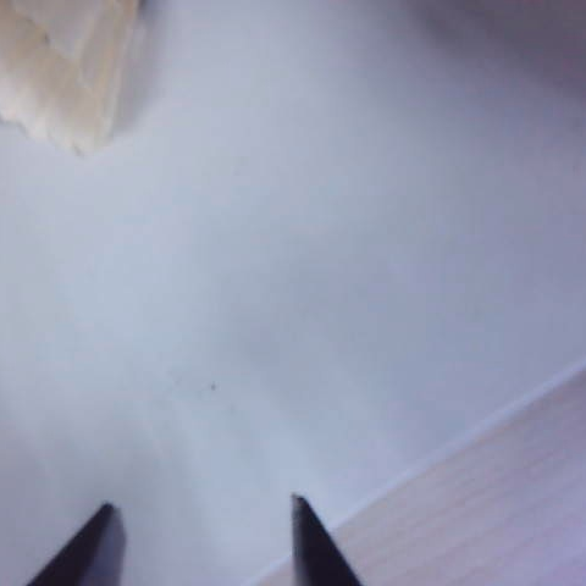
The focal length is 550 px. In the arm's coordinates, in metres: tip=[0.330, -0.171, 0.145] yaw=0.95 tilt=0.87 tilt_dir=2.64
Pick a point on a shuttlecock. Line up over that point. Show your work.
Shuttlecock: pixel (45, 57)
Spot straight below the gripper: (260, 511)
Gap right in the picture ≈ -0.086 m
Gap up in the picture ≈ 0.161 m
Picture right, in the arm's axes = (cos(yaw), sin(yaw)) = (cos(0.95), sin(0.95)) = (0.582, 0.813)
Picture up, in the arm's axes = (-sin(yaw), cos(yaw)) = (-0.813, 0.582)
Move = gap right × picture right + gap up × picture up = -0.086 × (0.582, 0.813) + 0.161 × (-0.813, 0.582) = (-0.181, 0.024) m
Goal = tip + move = (0.330, -0.171) + (-0.181, 0.024) = (0.149, -0.147) m
Distance to move = √((-0.181)² + 0.024²) = 0.183 m
Lined up to begin with (within 0.02 m)? 0.183 ≥ 0.02, so no
